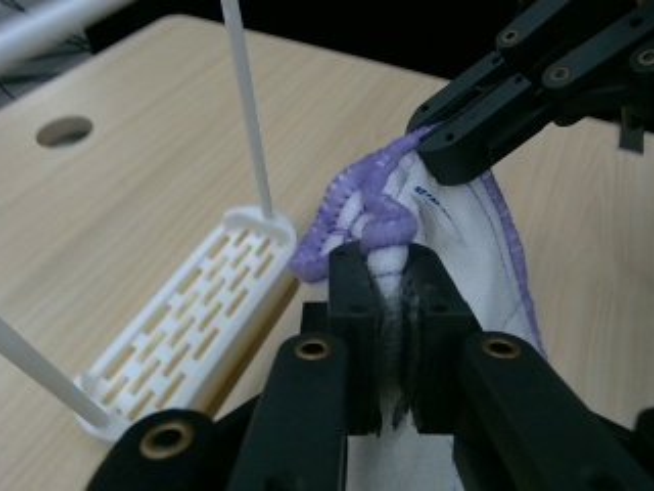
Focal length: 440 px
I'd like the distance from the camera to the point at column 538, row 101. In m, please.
Approximately 0.134 m
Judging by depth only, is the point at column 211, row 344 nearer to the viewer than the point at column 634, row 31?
No
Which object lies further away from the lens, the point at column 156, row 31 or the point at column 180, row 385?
The point at column 156, row 31
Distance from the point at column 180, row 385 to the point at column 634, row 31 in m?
Approximately 0.246 m
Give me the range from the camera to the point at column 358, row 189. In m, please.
Approximately 0.104 m
